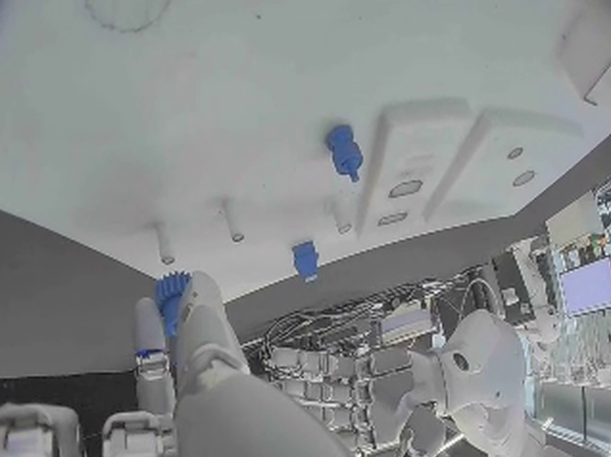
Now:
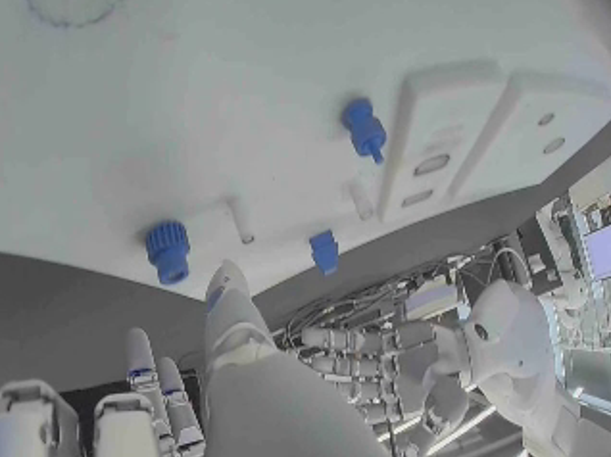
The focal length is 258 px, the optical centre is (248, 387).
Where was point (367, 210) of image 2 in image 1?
[346, 225]
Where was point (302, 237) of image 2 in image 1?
[286, 244]
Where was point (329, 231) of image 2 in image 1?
[311, 241]
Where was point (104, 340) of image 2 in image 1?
[90, 324]
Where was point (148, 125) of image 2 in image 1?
[163, 124]
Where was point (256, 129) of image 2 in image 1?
[252, 141]
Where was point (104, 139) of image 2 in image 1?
[125, 128]
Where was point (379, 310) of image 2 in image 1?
[355, 327]
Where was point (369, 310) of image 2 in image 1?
[346, 327]
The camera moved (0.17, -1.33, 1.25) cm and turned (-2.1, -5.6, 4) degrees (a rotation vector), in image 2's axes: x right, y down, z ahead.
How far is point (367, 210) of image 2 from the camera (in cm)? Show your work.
Same point in image 1: (346, 225)
Lens distortion: too large to triangulate
Depth ≈ 13.2 cm
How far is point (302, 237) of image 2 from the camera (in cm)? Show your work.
Same point in image 1: (286, 244)
Lens distortion: too large to triangulate
Depth ≈ 18.1 cm
